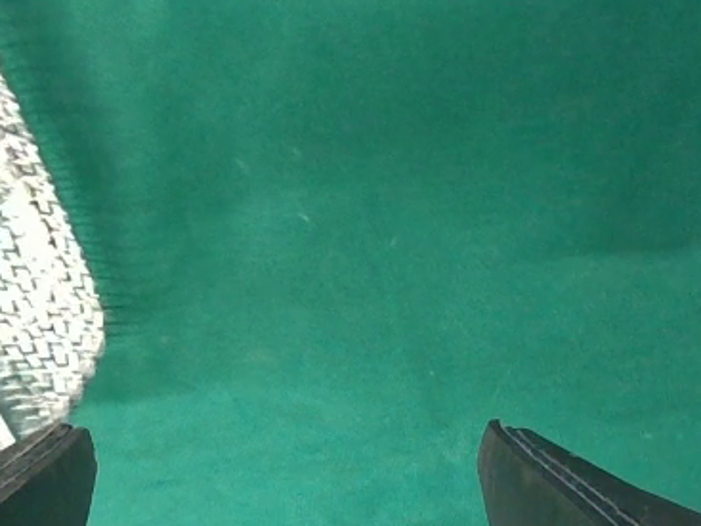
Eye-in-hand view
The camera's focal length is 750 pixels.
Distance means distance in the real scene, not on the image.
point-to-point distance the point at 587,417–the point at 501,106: 9 centimeters
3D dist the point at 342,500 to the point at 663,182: 13 centimeters
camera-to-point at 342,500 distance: 23 centimeters
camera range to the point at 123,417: 22 centimeters
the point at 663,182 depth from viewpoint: 17 centimeters
